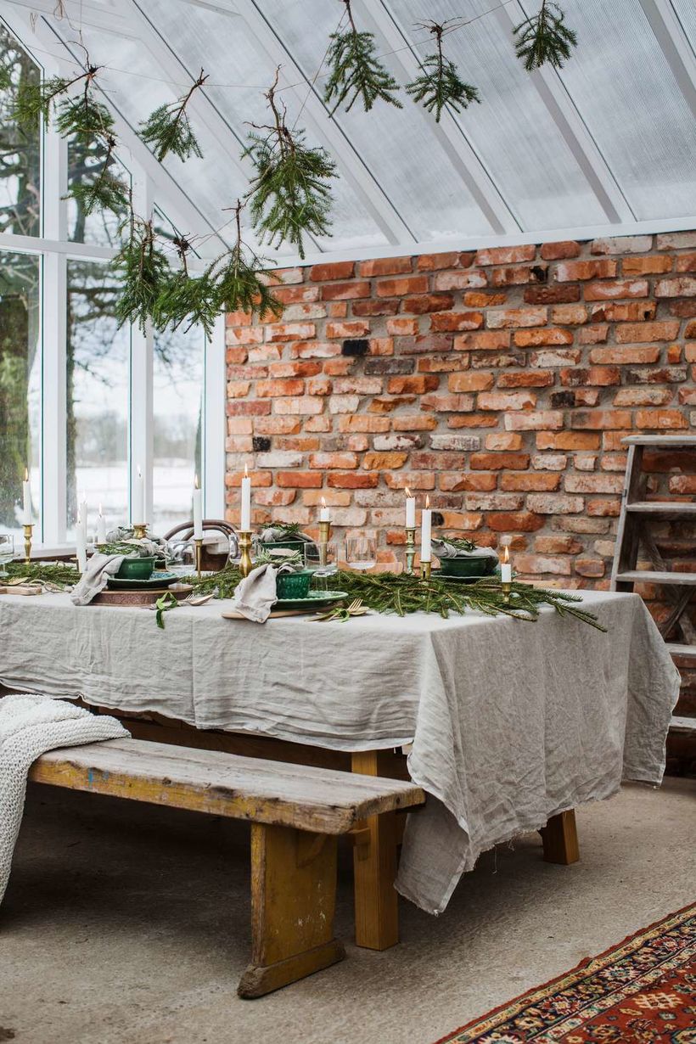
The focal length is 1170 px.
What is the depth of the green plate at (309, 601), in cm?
302.1
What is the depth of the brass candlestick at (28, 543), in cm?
407.4
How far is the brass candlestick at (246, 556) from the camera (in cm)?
312.9
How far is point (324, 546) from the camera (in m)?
3.402
